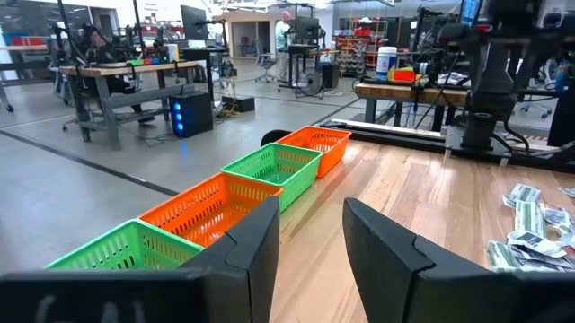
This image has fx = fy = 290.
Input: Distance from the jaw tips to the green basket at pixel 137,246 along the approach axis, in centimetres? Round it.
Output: 17 cm.
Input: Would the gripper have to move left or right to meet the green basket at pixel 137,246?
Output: My answer: left.
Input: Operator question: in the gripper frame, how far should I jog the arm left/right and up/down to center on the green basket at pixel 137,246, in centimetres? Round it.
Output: Go 18 cm to the left and 14 cm down.
